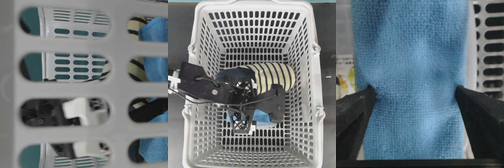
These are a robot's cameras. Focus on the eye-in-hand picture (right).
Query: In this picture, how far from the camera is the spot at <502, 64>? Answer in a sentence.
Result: I'd estimate 253 millimetres.
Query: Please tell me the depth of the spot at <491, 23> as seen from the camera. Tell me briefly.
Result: Looks like 240 millimetres.
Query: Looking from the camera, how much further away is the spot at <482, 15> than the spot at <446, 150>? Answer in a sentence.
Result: The spot at <482, 15> is 86 millimetres farther back.
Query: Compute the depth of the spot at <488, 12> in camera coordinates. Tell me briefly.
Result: Estimated at 235 millimetres.
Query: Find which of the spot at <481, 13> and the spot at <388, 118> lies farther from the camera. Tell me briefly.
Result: The spot at <481, 13>, by depth.
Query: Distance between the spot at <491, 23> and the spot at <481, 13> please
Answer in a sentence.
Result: They're about 19 millimetres apart.
